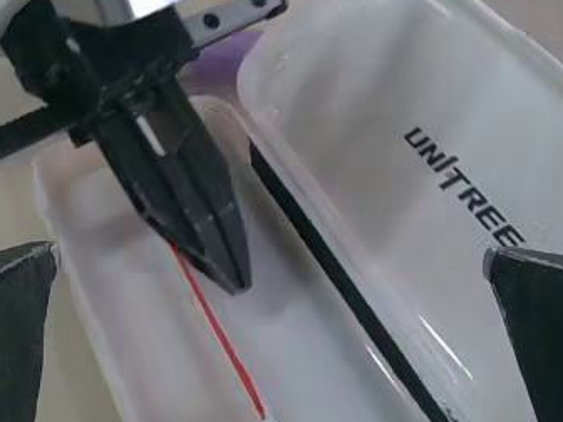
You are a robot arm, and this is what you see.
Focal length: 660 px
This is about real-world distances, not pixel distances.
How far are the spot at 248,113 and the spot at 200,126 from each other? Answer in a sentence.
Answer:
The spot at 200,126 lies at a distance from the spot at 248,113 of about 6.5 centimetres.
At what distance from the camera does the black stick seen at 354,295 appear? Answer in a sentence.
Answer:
Relative to the camera, the black stick seen at 354,295 sits at a depth of 23.5 centimetres.
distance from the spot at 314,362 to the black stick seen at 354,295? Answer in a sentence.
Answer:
The black stick seen at 354,295 lies at a distance from the spot at 314,362 of about 2.8 centimetres.
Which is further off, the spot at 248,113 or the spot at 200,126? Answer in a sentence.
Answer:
Out of the spot at 248,113 and the spot at 200,126, the one further from the camera is the spot at 248,113.
